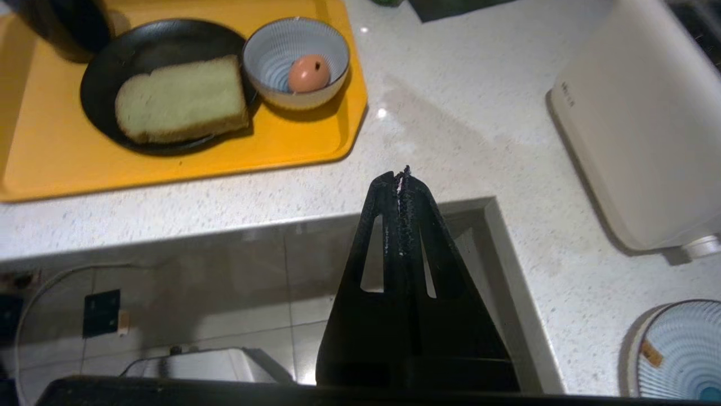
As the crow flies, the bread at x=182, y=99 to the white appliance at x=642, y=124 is 0.463 m.
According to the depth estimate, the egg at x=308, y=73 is 0.407 m from the camera.
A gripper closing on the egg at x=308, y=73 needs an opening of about 0.046 m.
